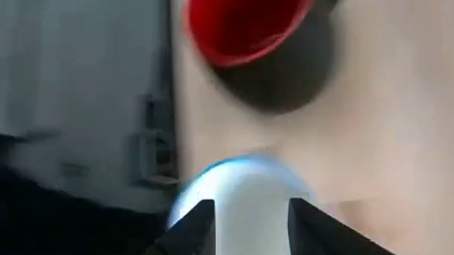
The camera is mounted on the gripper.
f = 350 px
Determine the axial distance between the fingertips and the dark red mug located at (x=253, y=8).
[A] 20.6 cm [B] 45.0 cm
A
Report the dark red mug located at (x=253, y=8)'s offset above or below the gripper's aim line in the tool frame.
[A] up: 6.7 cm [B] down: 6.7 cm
A
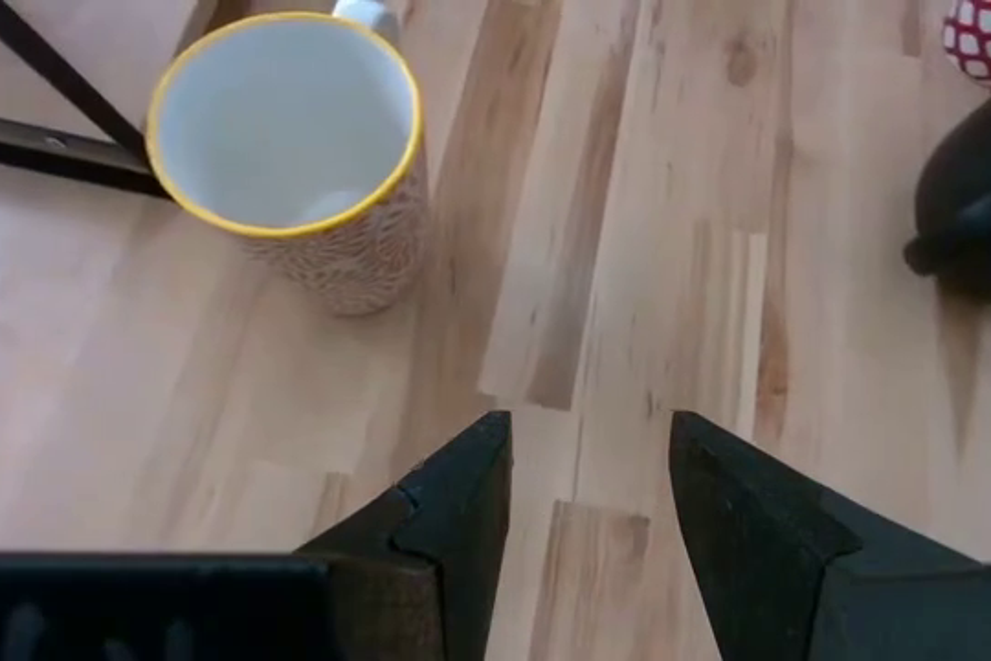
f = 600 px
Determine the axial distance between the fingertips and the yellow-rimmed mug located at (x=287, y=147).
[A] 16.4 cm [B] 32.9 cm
A
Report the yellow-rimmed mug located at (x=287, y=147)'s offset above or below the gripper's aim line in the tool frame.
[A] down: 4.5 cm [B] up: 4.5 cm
B
